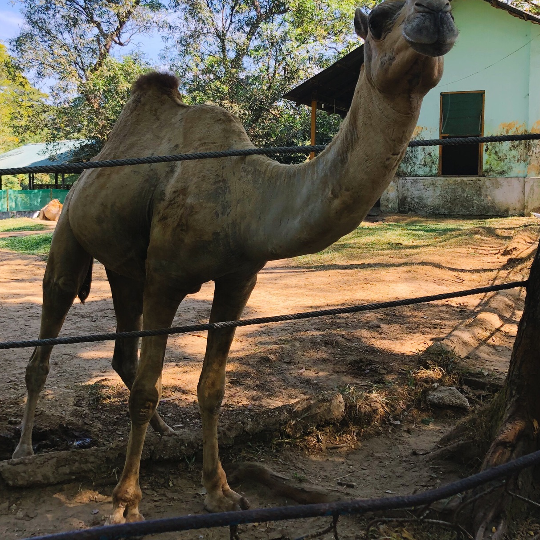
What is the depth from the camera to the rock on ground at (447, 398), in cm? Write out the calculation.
Edges: (425, 397), (468, 400)
Actual size across the view ≈ 31.6 cm
Apparent size = sqrt((468 - 425)^2 + (400 - 397)^2) = 43 px
Focal length ≈ 570 px
Depth = focal length * actual size / apparent size = 570 * 31.6 / 43 = 418.9 cm
